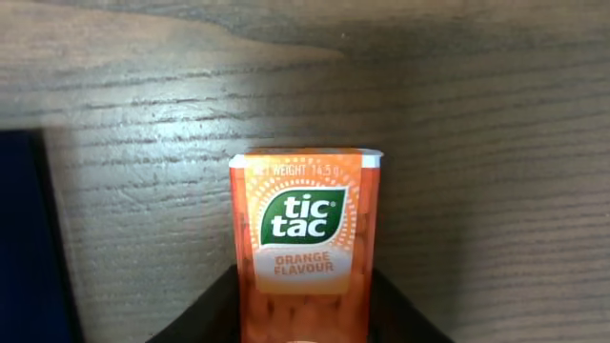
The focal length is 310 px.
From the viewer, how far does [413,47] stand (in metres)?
0.087

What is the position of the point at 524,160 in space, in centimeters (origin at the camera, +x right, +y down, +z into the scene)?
(7.0, -0.4, 9.5)

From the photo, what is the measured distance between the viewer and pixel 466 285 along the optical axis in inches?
3.96

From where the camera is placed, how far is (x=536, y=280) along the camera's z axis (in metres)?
0.102

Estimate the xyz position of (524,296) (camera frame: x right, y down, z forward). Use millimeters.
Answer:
(76, 42, 103)

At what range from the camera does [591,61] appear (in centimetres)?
9.1

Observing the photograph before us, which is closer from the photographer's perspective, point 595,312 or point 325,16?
point 325,16

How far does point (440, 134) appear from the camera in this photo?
0.092 metres

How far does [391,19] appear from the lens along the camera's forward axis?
8.5cm

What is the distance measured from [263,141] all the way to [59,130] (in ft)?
0.186

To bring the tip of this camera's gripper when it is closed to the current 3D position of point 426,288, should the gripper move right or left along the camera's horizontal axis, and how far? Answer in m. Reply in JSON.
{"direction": "right", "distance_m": 0.042}

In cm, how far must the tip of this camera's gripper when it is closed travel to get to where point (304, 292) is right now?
1.9

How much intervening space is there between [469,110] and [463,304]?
63mm

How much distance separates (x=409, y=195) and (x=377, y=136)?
21 millimetres

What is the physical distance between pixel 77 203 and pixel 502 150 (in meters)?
0.128

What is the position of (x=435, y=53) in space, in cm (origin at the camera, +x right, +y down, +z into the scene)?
(3.9, -3.4, 8.8)

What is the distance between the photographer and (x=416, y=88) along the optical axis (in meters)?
0.089

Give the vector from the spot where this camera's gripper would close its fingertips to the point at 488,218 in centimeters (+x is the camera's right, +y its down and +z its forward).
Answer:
(6.0, -2.1, 0.1)

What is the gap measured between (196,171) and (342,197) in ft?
0.142

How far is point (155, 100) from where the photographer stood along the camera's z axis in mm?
86

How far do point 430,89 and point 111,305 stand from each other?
4.59 inches

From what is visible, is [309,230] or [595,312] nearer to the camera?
[309,230]

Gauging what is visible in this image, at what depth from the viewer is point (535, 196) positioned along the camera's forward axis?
0.097m
